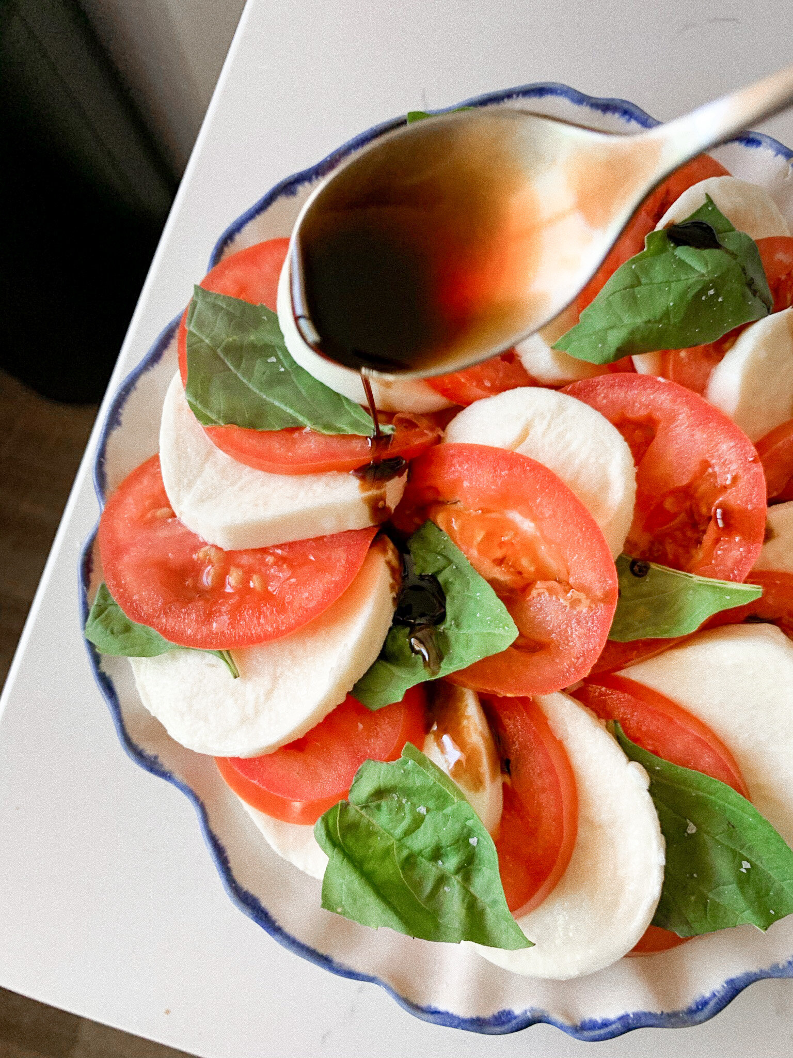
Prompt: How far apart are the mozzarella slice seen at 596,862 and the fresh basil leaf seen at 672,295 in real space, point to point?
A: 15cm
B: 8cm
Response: A

